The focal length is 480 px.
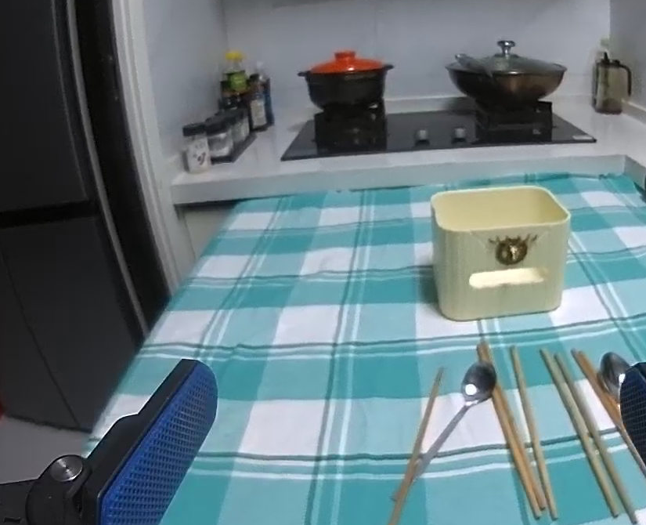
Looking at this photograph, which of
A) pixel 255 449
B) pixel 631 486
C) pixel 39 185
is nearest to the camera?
pixel 631 486

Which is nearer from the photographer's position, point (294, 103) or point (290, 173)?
point (290, 173)

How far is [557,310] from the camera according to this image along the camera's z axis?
558 millimetres

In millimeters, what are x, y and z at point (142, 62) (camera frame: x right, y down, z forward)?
(-395, -402, 903)

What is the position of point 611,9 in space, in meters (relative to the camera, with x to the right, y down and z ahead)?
(0.904, -0.819, 1.196)

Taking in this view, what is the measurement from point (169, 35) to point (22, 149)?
0.458 m

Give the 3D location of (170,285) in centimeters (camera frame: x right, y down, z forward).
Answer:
(-36.3, 5.7, 110.4)

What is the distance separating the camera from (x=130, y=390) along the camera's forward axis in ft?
1.765

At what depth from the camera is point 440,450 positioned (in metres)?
0.408

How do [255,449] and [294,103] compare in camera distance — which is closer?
[255,449]

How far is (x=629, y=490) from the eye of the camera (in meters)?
0.314

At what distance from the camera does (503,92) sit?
106.8 centimetres

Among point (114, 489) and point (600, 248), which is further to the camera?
point (600, 248)

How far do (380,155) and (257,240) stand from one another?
35.8cm

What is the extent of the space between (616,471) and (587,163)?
2.554 ft

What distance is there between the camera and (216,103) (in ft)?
4.415

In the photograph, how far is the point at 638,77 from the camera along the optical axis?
1.117m

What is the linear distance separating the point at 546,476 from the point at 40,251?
1.229 meters

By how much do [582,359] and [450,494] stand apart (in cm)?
22.8

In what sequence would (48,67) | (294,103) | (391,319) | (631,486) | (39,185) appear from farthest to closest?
(294,103), (39,185), (48,67), (391,319), (631,486)

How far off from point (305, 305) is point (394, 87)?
40.69 inches

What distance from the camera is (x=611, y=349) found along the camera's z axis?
47.3 centimetres

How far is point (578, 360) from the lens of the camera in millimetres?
470
